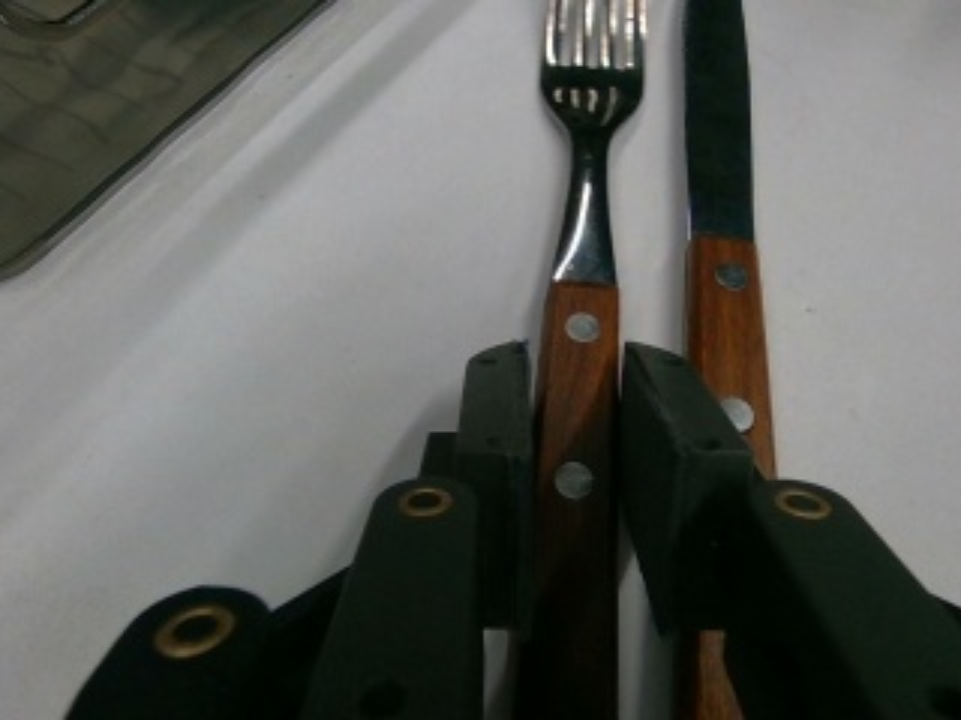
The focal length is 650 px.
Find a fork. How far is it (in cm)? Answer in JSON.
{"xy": [593, 40], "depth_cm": 15.6}
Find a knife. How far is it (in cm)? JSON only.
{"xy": [725, 352], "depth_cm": 10.8}
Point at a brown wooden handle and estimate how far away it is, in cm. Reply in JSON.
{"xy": [566, 673], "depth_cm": 7.6}
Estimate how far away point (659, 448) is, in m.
0.07
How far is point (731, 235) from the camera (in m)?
0.12
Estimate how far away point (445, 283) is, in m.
0.13
